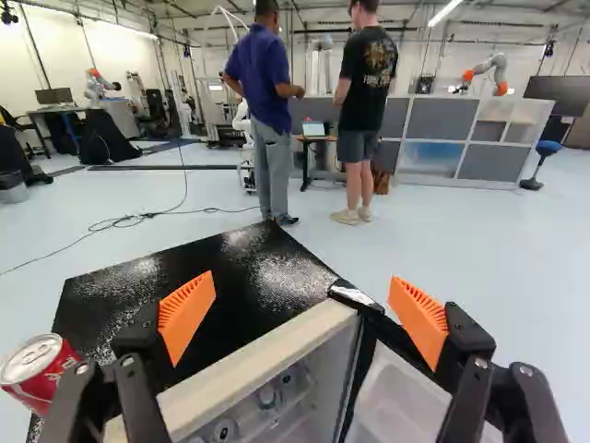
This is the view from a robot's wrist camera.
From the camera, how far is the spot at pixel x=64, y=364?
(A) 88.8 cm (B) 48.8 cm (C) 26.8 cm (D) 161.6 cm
(C) 26.8 cm
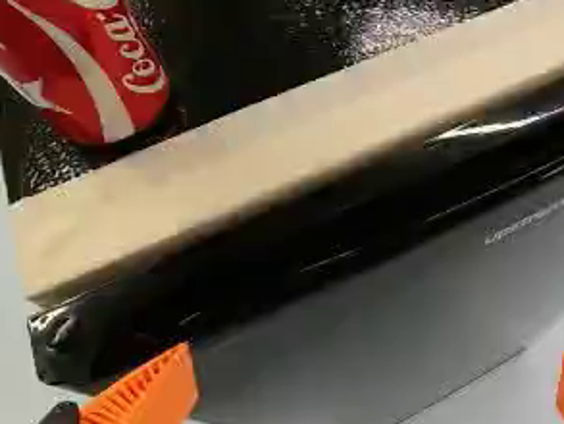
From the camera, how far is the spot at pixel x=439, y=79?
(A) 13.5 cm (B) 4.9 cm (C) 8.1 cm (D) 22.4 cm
(D) 22.4 cm
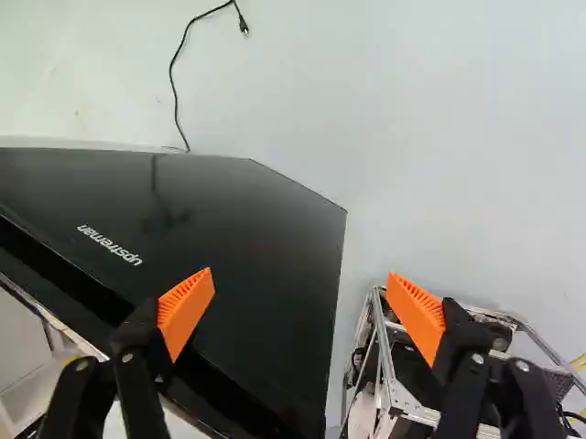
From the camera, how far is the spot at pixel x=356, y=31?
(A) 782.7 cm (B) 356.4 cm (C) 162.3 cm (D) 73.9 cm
(D) 73.9 cm
